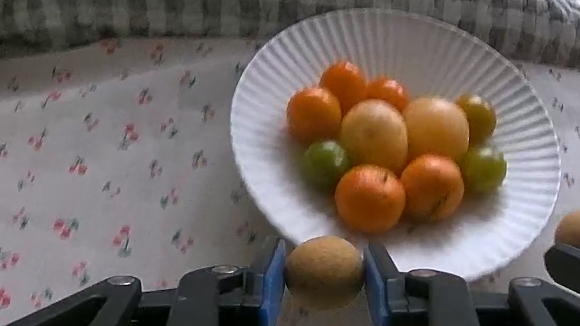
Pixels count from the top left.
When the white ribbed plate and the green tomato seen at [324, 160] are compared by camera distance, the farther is the white ribbed plate.
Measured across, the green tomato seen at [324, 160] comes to 1.0 in.
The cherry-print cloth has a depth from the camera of 11.6 in.
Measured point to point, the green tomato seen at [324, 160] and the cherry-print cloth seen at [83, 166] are 6.5 in apart.
